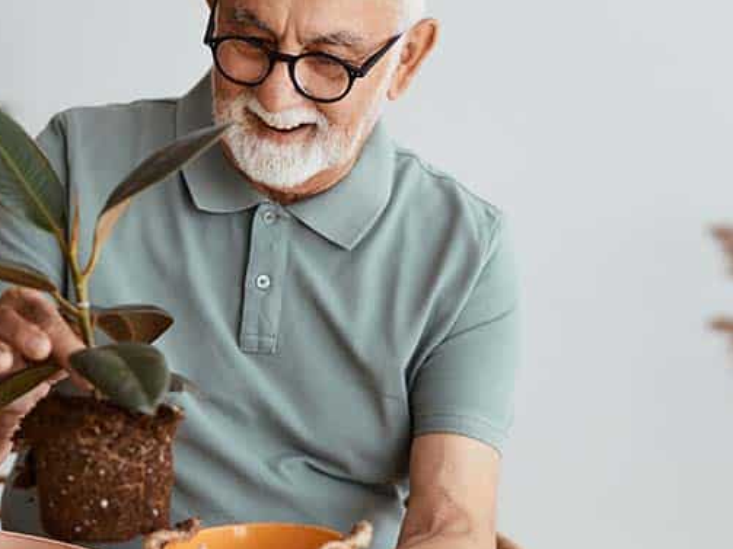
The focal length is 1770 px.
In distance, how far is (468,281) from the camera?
2.00 metres

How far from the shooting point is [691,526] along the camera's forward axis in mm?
4241

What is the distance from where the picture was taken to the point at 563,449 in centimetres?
429

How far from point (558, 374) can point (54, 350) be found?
2.98 m

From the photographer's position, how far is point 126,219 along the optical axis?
2.01 m

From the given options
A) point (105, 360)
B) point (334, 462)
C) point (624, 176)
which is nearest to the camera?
point (105, 360)

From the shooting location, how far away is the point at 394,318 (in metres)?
1.99

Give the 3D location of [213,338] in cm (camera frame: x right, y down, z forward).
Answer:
(-17, 7, 197)

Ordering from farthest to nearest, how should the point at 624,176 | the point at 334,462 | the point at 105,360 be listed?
the point at 624,176, the point at 334,462, the point at 105,360

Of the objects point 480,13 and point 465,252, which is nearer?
point 465,252

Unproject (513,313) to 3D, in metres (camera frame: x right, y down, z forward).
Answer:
(0.17, 0.05, 2.04)

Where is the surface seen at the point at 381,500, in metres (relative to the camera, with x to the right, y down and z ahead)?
(0.02, 0.26, 2.00)

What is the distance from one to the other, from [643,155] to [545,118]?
0.80ft

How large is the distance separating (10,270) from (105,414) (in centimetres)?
13

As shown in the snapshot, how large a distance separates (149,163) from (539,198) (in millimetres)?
2979

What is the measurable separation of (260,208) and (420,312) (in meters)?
0.22

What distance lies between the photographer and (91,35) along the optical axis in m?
4.51

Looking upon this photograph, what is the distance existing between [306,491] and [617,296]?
236 centimetres

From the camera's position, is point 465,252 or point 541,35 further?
point 541,35

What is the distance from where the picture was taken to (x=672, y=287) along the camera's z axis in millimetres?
4193

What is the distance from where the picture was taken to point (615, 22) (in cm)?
422

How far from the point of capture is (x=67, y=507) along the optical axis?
135 centimetres

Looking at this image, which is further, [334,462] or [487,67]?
[487,67]
